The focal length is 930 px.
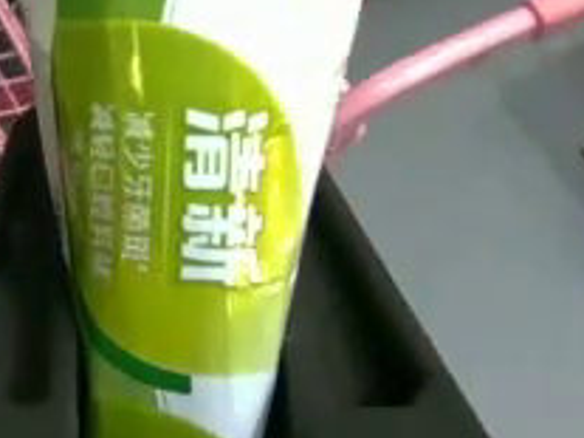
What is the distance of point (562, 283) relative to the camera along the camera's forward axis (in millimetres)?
1785

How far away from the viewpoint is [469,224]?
1725 millimetres

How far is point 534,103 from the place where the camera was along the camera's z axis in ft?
6.351

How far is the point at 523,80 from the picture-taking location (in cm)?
194.6

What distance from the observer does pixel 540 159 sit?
188.0 cm

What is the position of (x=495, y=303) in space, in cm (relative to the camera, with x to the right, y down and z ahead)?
(31.8, 13.9, 168.2)

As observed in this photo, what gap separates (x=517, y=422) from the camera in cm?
159.8

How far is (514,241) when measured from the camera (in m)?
1.765

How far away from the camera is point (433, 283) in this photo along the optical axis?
162.6 cm

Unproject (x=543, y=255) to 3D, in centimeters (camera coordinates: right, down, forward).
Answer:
(41.8, 6.2, 178.7)

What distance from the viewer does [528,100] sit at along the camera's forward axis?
192.6 cm
